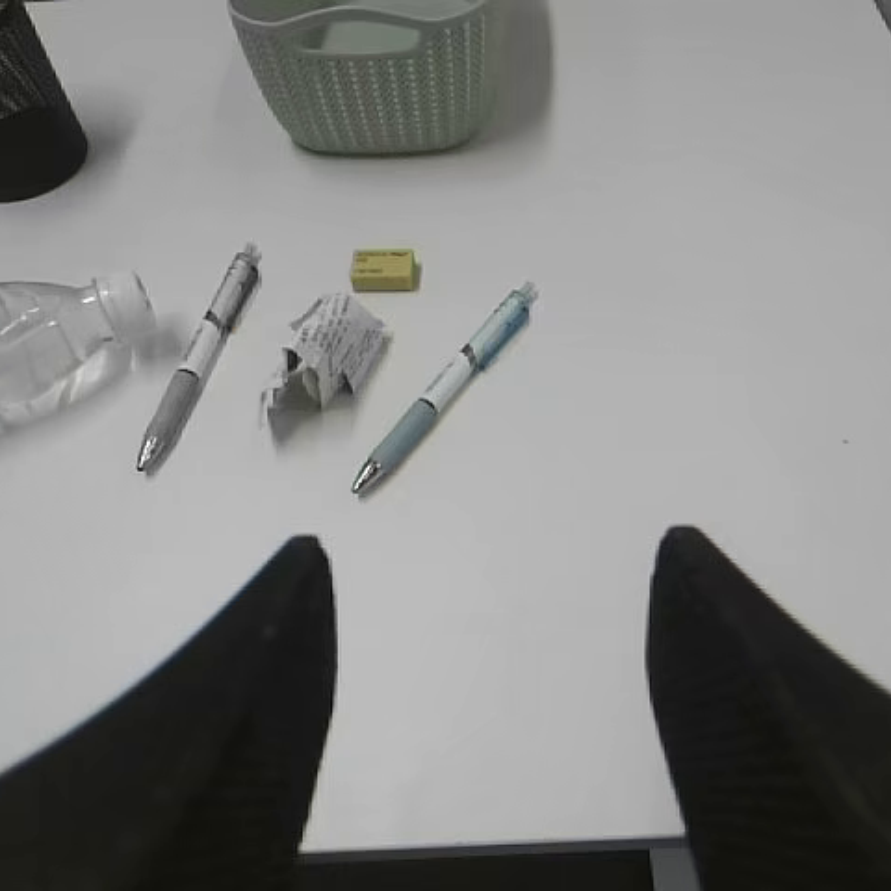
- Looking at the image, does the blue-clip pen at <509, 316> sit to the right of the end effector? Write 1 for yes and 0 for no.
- 1
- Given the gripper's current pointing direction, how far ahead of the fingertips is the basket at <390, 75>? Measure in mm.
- 415mm
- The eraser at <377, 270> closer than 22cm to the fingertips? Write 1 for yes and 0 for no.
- 0
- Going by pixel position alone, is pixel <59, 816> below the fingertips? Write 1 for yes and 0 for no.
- 1
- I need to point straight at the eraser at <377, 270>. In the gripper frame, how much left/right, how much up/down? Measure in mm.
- Left: 53mm and down: 54mm
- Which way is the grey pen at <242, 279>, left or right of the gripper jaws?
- Left
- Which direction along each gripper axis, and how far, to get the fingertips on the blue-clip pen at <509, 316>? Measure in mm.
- Right: 14mm, down: 69mm and forward: 326mm
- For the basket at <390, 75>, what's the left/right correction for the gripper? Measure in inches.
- Left: 1.8in
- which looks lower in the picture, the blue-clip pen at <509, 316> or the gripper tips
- The gripper tips
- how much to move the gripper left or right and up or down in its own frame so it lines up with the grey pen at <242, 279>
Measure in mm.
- Left: 123mm and down: 60mm
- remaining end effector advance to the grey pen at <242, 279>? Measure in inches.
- 14.2in
